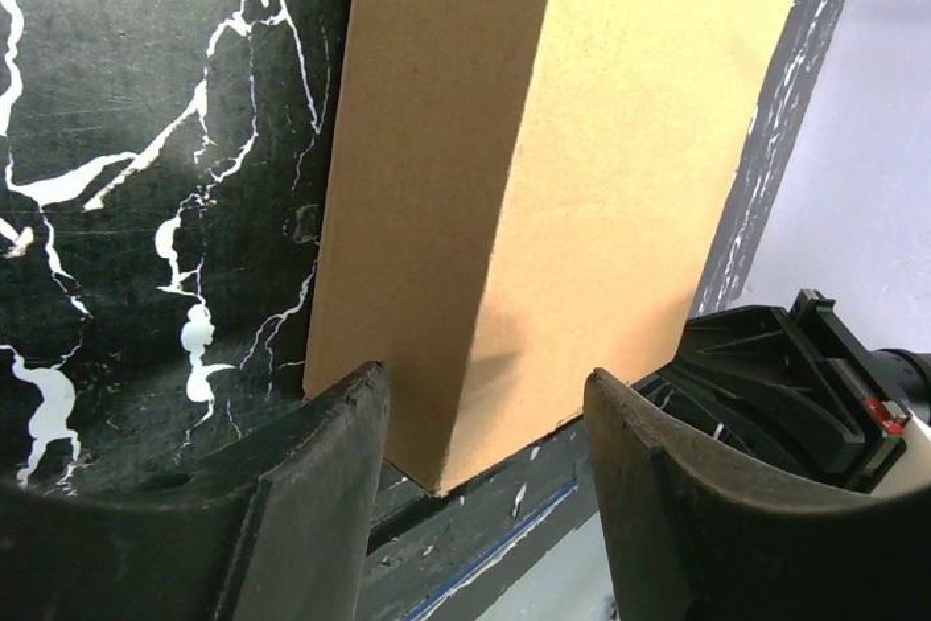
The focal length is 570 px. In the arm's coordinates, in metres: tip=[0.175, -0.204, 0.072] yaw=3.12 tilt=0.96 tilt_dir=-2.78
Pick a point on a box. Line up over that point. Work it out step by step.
Box: at (547, 105)
Going straight down, the gripper lands at: (483, 377)
Offset right in the image: about 0.021 m
Offset up in the image: about 0.065 m
Image right, in the arm's axes = (cos(yaw), sin(yaw)) = (cos(3.12), sin(3.12)) = (-1.000, 0.022)
Image up, in the arm's axes = (-sin(yaw), cos(yaw)) = (-0.022, -1.000)
Move = offset right * image right + offset up * image up = 0.021 * (-1.000, 0.022) + 0.065 * (-0.022, -1.000) = (-0.022, -0.065) m
Goal = tip + move = (0.175, -0.204) + (-0.022, -0.065) = (0.153, -0.269) m
Distance to move = sqrt((-0.022)^2 + (-0.065)^2) = 0.069 m
Lined up before moving (within 0.02 m)? 0.069 >= 0.02, so no
